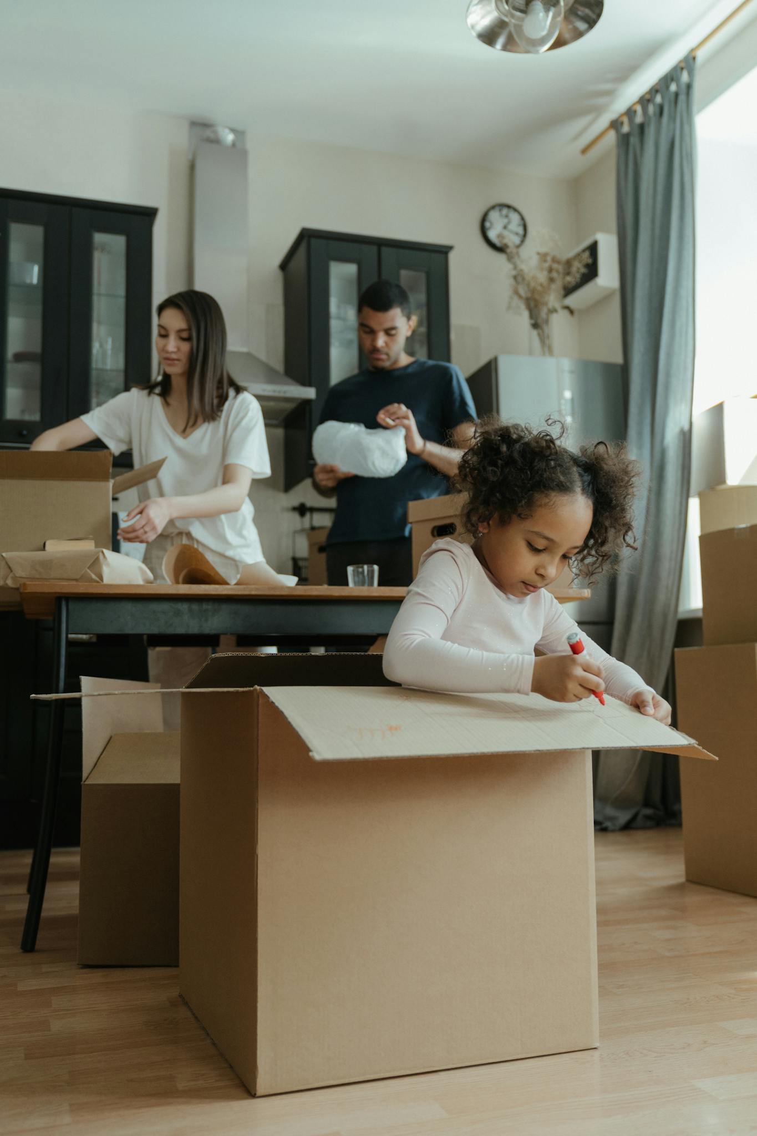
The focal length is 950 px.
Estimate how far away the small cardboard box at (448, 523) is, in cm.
195.9
